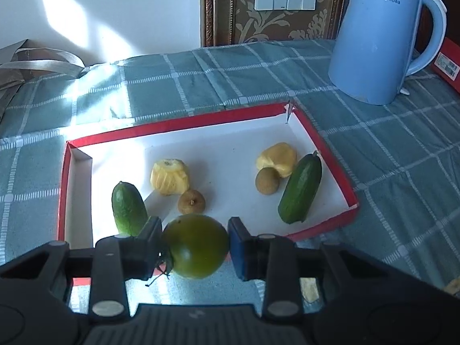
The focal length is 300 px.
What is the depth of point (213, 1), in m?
0.593
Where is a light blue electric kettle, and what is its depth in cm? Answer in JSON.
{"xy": [371, 63], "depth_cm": 43.6}
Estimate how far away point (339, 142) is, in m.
0.402
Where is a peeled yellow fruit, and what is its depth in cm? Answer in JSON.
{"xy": [169, 177], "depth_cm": 31.7}
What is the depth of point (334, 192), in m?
0.325
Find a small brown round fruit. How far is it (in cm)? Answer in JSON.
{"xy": [191, 202], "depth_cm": 30.2}
